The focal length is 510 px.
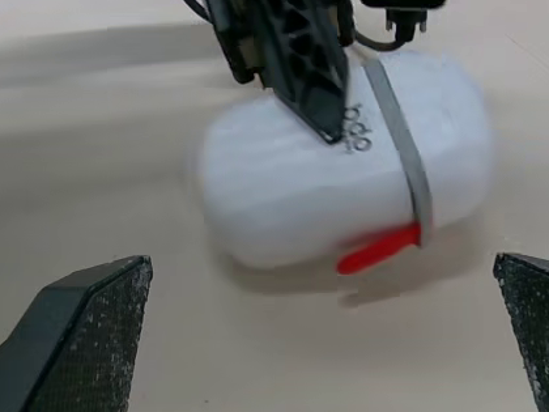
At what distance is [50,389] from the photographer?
0.197 ft

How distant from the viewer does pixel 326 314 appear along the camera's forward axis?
7.34 inches

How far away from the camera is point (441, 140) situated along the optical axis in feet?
0.56

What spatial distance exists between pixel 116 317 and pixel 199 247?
125mm

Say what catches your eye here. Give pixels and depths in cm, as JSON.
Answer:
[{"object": "red latch", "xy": [378, 255], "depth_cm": 17.6}]

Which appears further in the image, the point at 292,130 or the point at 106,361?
the point at 292,130

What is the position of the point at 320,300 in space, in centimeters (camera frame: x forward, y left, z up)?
(19.2, -1.8, -3.6)

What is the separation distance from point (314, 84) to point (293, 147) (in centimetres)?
2.5

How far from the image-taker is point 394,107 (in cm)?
17.7

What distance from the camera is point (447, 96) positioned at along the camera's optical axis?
7.13 inches

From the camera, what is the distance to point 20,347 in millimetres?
63

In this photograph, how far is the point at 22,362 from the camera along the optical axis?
61mm

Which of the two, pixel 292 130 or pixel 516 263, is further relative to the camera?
pixel 292 130

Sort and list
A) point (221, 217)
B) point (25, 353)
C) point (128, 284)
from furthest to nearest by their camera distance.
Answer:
point (221, 217)
point (128, 284)
point (25, 353)

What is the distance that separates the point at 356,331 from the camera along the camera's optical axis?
0.591 ft

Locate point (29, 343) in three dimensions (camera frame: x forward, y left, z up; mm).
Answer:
(64, 31, -17)

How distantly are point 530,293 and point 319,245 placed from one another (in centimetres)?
9.1
